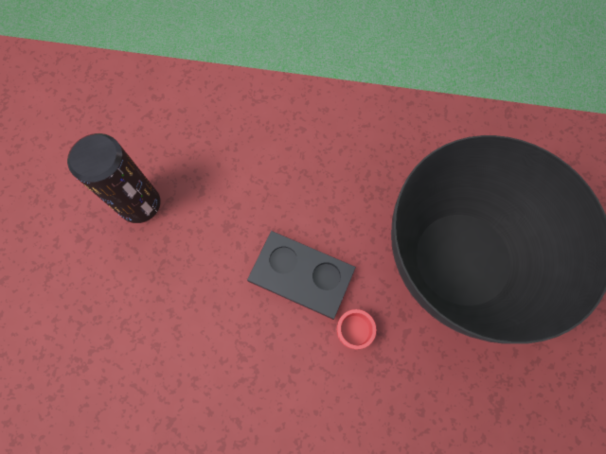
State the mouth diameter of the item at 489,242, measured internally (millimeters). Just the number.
208
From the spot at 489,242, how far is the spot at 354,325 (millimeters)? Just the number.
196
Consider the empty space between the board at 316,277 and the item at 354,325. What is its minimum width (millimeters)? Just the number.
6
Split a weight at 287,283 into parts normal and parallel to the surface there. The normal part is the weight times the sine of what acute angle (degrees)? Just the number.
90
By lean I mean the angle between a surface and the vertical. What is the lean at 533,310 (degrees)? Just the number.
29
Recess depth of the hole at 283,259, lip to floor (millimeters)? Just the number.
5
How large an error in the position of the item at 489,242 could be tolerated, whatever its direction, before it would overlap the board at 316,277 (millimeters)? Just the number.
54
